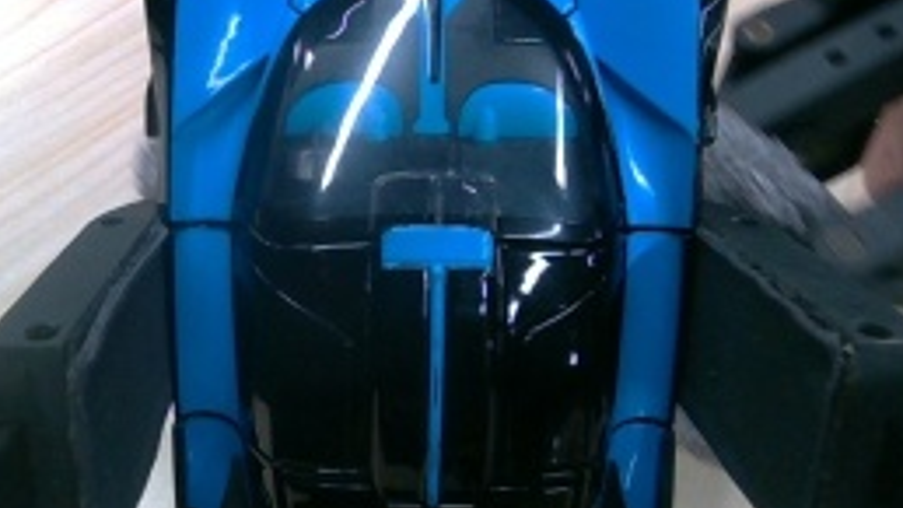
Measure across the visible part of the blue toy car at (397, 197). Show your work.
Actual size ≈ 5.8 cm
Edges: (162, 197), (694, 197)
Size in pixels = 694 - 162 = 532 px
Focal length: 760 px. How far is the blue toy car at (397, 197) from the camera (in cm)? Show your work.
Depth = focal length × actual size / size in pixels = 760 × 5.8 / 532 = 8.3 cm
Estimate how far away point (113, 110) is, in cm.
23.7
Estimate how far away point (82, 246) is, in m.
0.081
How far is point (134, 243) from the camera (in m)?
0.081
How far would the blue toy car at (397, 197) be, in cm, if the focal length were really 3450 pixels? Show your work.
Depth = focal length × actual size / size in pixels = 3450 × 5.8 / 532 = 37.6 cm
